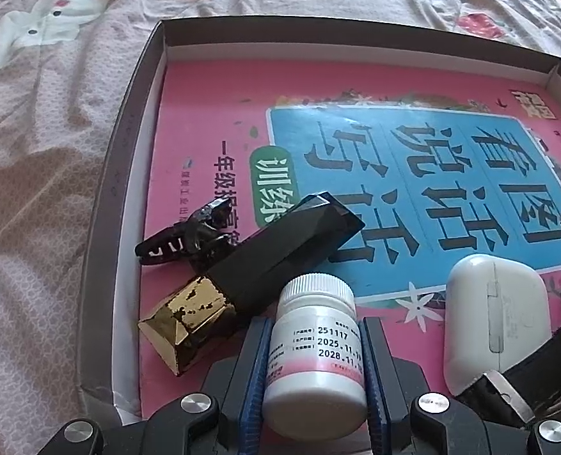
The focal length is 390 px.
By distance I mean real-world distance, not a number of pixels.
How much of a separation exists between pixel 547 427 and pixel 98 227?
13.7 centimetres

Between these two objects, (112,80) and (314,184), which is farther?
(112,80)

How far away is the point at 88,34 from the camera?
0.246 metres

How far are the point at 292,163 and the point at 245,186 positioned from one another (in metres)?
0.026

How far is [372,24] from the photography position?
0.223 m

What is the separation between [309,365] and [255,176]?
102 mm

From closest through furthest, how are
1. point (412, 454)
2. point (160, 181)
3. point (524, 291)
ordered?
point (412, 454), point (524, 291), point (160, 181)

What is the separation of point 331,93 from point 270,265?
131 millimetres

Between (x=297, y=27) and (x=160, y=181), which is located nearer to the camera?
(x=160, y=181)

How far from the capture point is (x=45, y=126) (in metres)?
0.181

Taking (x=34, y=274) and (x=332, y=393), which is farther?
(x=34, y=274)

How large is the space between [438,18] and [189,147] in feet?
0.941

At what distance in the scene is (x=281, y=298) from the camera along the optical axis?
0.124 m

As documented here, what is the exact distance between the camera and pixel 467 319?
12.0 centimetres

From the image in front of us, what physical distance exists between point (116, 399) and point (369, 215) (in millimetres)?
122

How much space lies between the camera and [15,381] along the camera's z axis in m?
0.113

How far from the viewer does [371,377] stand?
88 mm

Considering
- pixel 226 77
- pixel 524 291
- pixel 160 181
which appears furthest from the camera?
pixel 226 77

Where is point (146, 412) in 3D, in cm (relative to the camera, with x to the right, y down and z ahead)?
(-4.4, 5.9, 11.2)

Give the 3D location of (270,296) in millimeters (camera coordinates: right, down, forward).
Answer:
(-3, 22, 125)

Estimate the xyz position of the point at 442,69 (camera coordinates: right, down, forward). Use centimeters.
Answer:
(11.3, -11.3, 24.7)

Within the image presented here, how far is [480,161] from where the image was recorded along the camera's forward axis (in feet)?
0.637

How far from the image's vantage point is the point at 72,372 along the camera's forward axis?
4.71 inches
